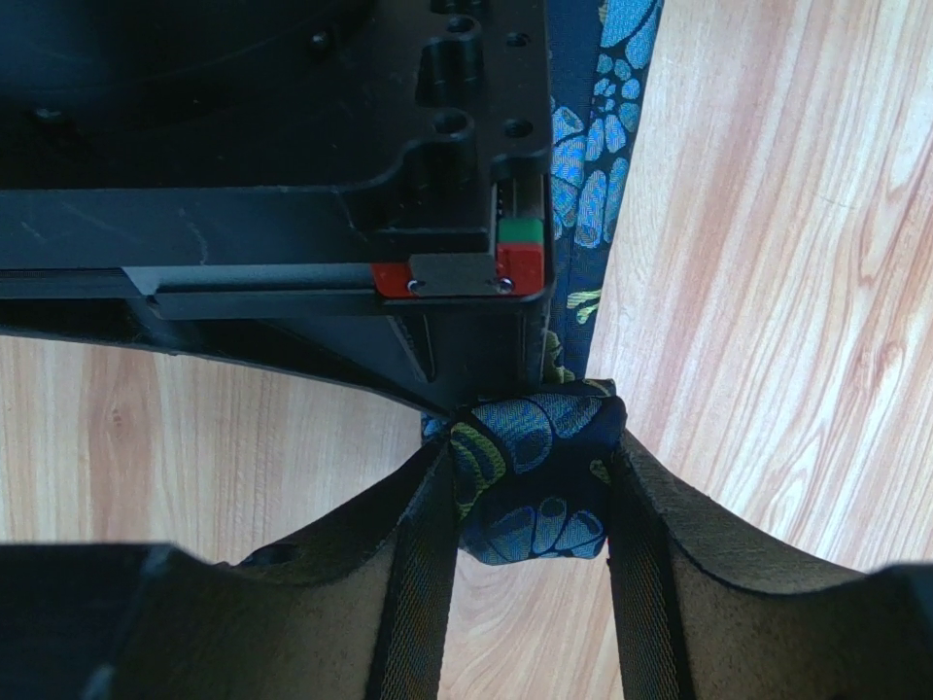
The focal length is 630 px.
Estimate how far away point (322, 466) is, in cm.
16.8
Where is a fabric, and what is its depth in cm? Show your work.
Position in the image: (534, 443)
Edge pixels: (534, 394), (546, 557)
Size in the image = √((546 - 534)² + (557 - 394)²) = 163 px
Physical size ≈ 3.4 cm
Depth = focal length · physical size / size in the image = 630 · 3.4 / 163 = 13.1 cm
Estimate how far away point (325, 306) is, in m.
0.080
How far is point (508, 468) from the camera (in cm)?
12.6
